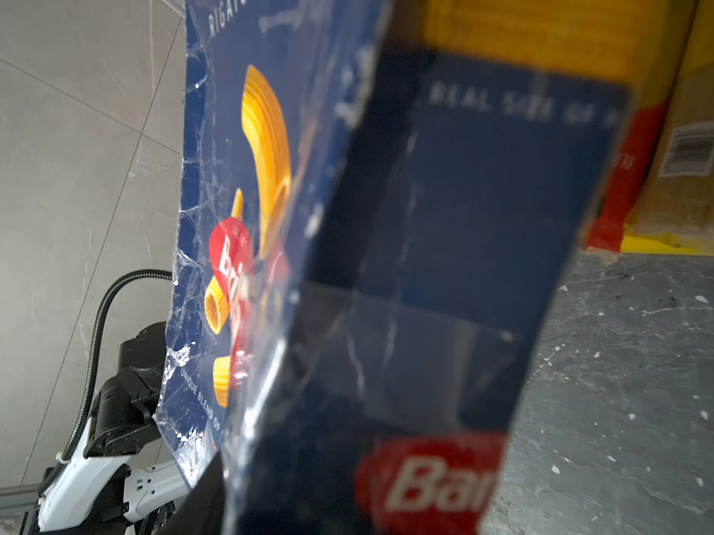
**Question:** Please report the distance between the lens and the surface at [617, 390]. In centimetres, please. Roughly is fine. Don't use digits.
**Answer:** thirty-seven centimetres

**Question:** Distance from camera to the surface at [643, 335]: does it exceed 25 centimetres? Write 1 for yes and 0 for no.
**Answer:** 1

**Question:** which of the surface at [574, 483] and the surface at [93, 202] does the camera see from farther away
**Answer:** the surface at [93, 202]

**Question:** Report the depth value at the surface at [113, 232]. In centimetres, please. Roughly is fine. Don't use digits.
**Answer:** fifty-nine centimetres

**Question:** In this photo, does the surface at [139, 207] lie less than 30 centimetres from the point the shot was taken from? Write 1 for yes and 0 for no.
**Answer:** 0

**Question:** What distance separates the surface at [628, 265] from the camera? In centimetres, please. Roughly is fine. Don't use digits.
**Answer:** thirty-nine centimetres

